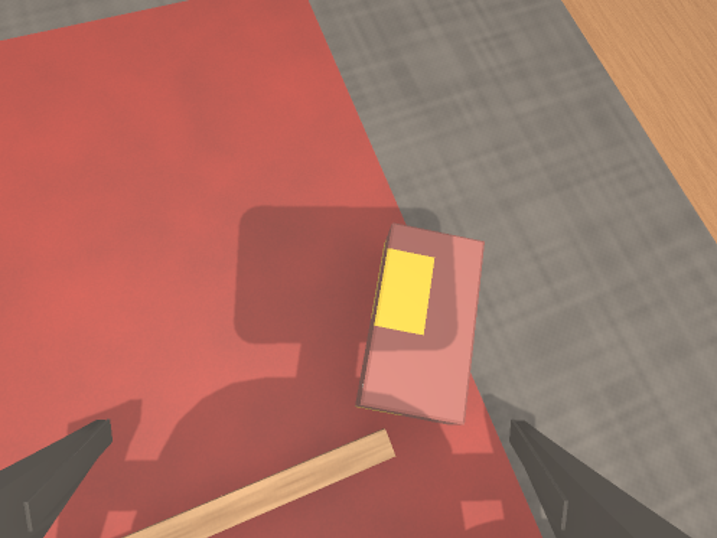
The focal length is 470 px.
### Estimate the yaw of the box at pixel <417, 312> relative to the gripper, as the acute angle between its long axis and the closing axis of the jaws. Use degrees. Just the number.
80

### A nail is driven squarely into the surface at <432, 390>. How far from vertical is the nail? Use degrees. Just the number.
0

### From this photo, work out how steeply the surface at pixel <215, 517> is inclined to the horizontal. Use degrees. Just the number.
0

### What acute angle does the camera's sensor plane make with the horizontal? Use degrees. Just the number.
19

